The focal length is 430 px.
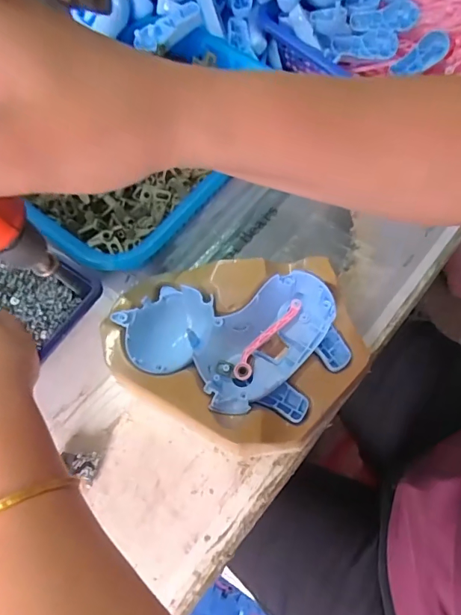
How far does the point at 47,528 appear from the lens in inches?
7.69

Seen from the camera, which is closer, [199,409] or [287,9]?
[199,409]

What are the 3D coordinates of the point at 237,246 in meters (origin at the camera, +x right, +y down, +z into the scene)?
(0.009, -0.056, 0.423)

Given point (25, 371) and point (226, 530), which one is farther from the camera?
point (226, 530)

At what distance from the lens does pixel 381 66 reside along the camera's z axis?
0.463m

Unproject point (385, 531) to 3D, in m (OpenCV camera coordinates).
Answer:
(0.149, 0.215, 0.388)

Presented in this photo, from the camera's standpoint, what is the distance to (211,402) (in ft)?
0.999

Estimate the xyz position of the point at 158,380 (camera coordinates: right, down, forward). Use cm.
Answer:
(-5.0, 5.3, 31.0)

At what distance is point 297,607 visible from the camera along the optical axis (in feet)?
1.266

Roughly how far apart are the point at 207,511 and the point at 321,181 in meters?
0.250

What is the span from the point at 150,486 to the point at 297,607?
0.653ft

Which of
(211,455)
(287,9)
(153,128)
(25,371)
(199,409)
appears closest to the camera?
(153,128)

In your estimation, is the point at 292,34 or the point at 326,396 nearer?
the point at 326,396

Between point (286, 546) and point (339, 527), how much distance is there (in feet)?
0.198

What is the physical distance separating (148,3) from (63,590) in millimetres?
494

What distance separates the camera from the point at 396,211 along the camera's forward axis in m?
0.252

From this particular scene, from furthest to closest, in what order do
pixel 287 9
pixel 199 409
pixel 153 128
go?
1. pixel 287 9
2. pixel 199 409
3. pixel 153 128

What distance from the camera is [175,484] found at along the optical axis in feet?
1.092

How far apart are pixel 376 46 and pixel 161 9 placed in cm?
22.1

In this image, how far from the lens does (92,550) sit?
0.649ft

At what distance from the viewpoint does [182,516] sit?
322 mm

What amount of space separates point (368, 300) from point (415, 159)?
18.6 centimetres

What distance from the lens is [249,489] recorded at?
32.7cm
